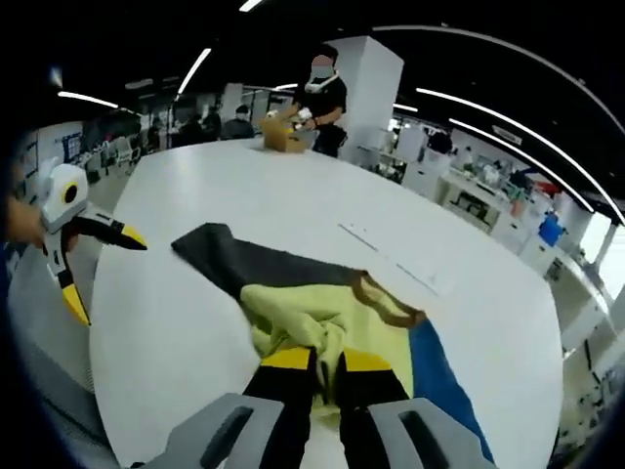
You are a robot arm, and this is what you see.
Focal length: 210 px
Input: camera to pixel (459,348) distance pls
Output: Maybe 9.9 inches.
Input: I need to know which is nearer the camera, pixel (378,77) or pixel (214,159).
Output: Pixel (214,159) sits closer.
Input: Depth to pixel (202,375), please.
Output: Maybe 6.8 inches.
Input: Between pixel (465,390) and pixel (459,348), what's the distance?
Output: Best guess: 3.0 inches.
